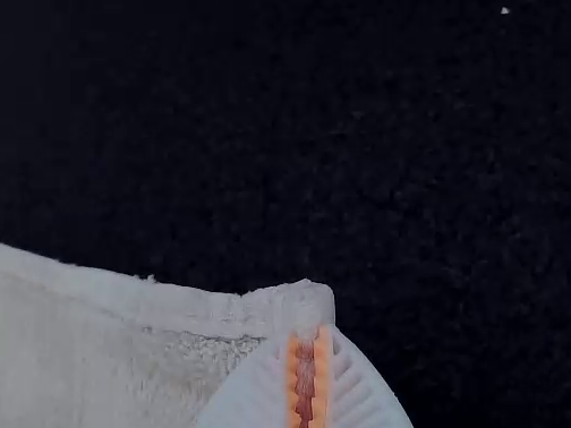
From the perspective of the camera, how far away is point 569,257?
150 mm

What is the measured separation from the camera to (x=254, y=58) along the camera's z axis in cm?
21.2

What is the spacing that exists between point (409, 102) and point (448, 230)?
4.3cm

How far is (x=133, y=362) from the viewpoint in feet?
0.578

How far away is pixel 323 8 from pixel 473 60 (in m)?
0.058

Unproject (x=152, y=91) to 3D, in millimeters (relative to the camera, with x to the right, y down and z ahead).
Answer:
(-49, -46, 224)

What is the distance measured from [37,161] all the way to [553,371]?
0.203 m

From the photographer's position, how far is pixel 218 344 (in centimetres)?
16.6

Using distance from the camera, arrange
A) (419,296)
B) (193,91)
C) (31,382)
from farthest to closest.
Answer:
1. (193,91)
2. (31,382)
3. (419,296)

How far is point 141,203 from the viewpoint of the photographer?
20.7cm

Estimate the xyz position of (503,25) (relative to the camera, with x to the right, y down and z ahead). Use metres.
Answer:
(0.070, -0.062, 0.182)

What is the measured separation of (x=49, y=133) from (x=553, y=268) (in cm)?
19.6

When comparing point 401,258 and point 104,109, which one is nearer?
point 401,258

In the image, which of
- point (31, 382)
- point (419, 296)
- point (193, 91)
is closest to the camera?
point (419, 296)

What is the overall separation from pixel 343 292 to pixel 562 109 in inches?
3.31

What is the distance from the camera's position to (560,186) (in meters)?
0.158

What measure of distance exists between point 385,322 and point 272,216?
47mm

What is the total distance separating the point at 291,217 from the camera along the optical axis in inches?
7.24

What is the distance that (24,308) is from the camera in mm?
202

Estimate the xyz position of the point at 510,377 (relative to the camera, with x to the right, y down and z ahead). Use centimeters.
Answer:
(5.7, 4.1, 14.5)

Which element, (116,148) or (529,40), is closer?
(529,40)

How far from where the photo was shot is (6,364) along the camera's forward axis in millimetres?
196

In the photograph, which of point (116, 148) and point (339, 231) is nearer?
point (339, 231)
